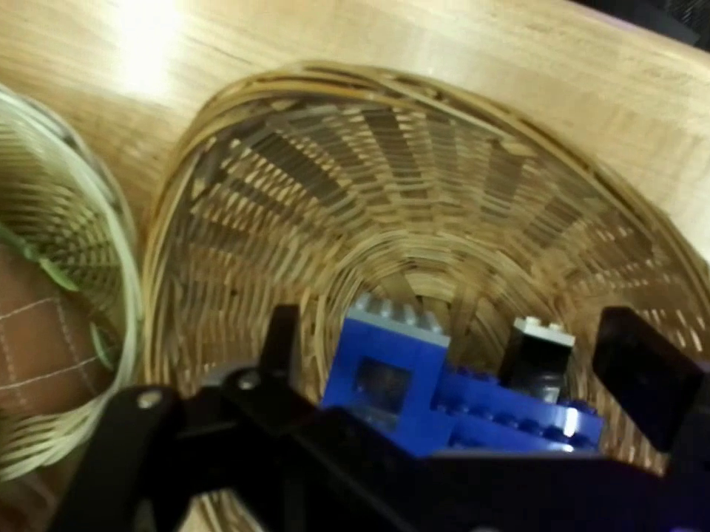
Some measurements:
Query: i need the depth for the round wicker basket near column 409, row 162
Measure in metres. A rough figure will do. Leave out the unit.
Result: 0.18
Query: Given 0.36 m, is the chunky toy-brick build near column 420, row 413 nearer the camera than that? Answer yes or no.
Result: yes
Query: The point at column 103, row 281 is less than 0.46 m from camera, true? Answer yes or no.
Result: yes
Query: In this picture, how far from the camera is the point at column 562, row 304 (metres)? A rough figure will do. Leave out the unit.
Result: 0.20
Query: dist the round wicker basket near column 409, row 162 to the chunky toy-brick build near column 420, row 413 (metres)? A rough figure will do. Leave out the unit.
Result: 0.08
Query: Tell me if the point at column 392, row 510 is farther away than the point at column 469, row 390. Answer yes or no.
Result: no
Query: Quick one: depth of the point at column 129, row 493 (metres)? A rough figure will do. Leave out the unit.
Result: 0.08
